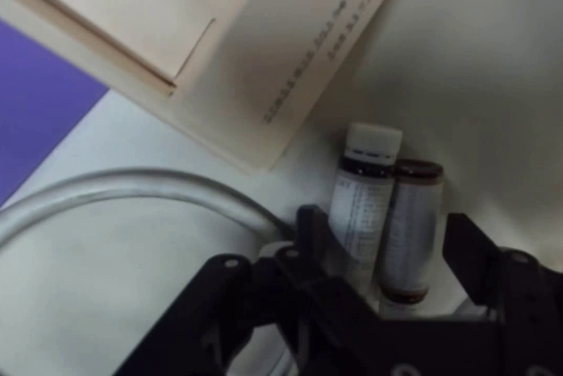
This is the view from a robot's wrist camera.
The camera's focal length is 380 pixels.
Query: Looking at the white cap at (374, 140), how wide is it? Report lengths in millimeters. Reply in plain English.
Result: Somewhere near 21 millimeters.
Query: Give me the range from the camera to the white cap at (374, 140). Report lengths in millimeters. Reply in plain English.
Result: I'd estimate 152 millimeters.
